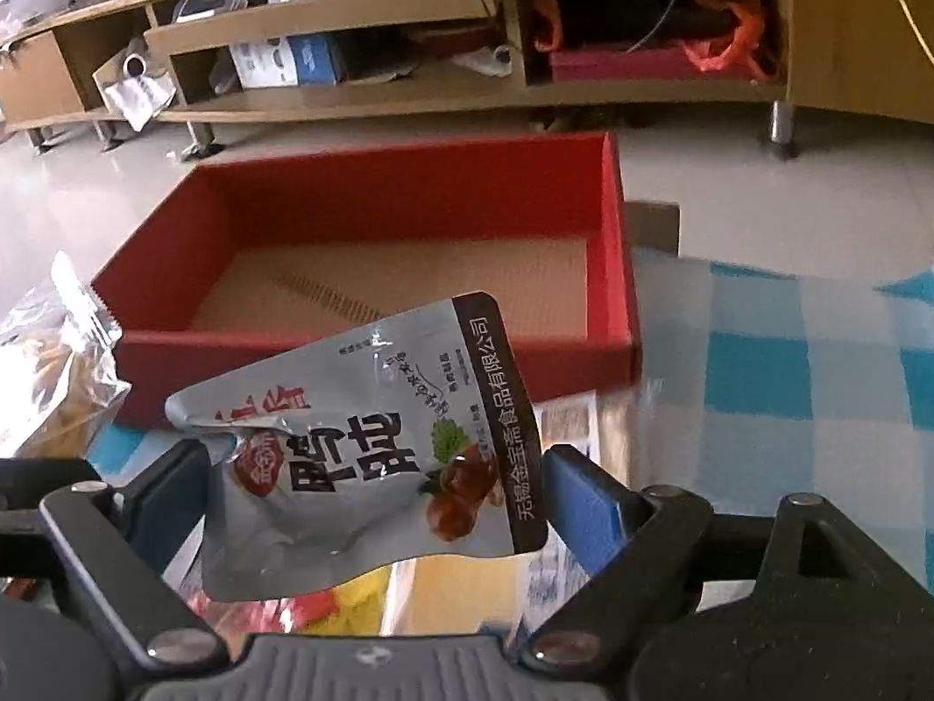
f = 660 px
Of two statements, 'the blue-and-white checked cloth at pixel [806, 393] is left of the centre' and 'the blue-and-white checked cloth at pixel [806, 393] is right of the centre', which is false, the second or the first? the first
To push the blue-and-white checked cloth at pixel [806, 393] off the nearer of the photo's left and right edges, which side of it do I poke, left or right? left
Which way should a virtual pan shift the view, left or right, so that the red box at pixel [618, 262] drifts toward the edge? left
